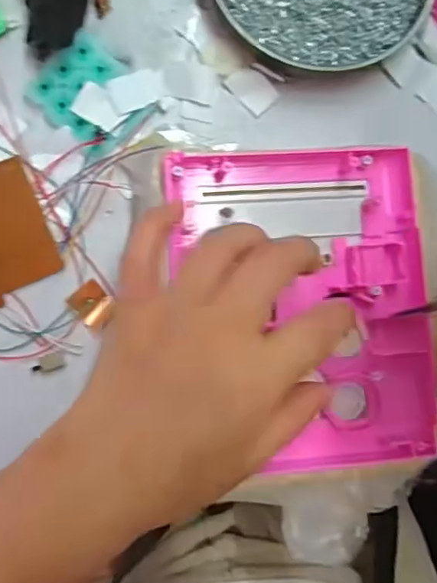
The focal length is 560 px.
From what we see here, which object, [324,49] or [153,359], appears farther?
[324,49]

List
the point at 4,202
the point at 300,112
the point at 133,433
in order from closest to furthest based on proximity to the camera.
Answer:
the point at 133,433 → the point at 4,202 → the point at 300,112

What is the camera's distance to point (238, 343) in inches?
9.20

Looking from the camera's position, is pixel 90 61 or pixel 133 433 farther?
pixel 90 61

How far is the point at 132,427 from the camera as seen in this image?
0.225 metres

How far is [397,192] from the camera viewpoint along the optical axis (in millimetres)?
305

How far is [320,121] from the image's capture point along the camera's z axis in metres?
0.340

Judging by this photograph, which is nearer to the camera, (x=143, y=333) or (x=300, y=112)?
(x=143, y=333)

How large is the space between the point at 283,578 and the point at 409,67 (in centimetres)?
33.3

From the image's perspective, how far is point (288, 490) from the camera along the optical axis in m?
0.306

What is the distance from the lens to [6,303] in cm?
30.6

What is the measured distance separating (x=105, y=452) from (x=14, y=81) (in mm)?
212

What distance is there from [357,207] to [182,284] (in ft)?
0.399

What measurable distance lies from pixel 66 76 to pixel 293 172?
13.9 centimetres

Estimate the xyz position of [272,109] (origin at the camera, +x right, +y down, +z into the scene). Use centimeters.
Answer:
(3.2, -10.9, 33.2)

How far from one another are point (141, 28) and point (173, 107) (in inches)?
2.00

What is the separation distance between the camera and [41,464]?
0.764 feet

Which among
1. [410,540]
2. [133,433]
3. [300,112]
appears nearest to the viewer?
[133,433]

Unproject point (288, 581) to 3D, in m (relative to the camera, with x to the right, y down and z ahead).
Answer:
(0.044, 0.185, 0.377)

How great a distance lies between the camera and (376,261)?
12.09 inches

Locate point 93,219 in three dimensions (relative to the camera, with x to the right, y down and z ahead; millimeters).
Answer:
(-71, -41, 315)

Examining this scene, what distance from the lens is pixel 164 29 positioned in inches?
12.70

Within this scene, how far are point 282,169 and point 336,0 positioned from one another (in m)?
0.110
